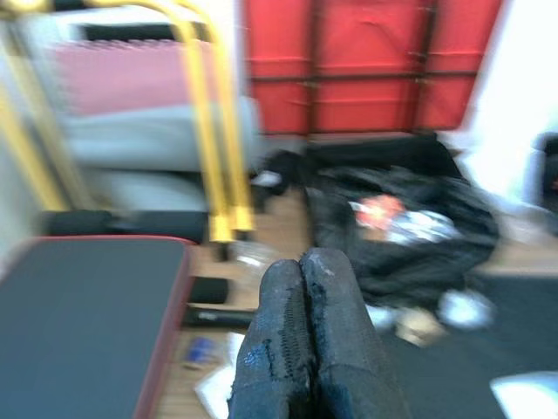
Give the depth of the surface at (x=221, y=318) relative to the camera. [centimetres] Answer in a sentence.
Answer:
In this image, the depth of the surface at (x=221, y=318) is roughly 89 centimeters.
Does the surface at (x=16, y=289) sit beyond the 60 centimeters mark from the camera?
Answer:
no
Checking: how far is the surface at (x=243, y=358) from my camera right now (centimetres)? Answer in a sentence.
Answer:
The surface at (x=243, y=358) sits 6 centimeters from the camera.
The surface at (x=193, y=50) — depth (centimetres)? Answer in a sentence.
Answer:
The distance between the lens and the surface at (x=193, y=50) is 88 centimeters.
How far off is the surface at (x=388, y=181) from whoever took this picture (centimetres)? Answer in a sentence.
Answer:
Relative to the camera, the surface at (x=388, y=181) sits at a depth of 105 centimeters.
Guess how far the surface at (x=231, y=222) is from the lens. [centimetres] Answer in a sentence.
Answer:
The surface at (x=231, y=222) lies at roughly 119 centimeters from the camera.
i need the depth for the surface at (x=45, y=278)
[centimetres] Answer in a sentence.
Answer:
In camera coordinates, the surface at (x=45, y=278) has a depth of 48 centimeters.
